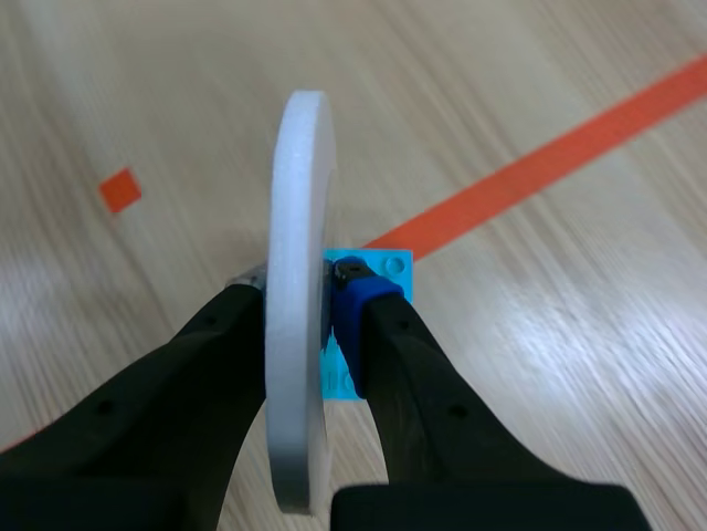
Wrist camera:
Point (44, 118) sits 24 centimeters from the camera.
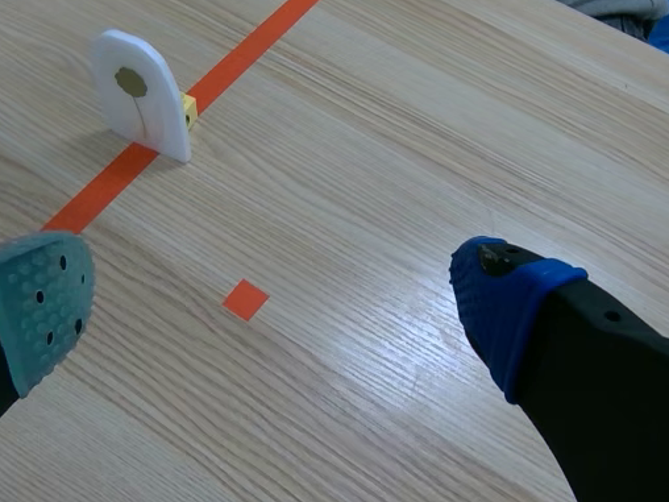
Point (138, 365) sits 28 centimeters from the camera.
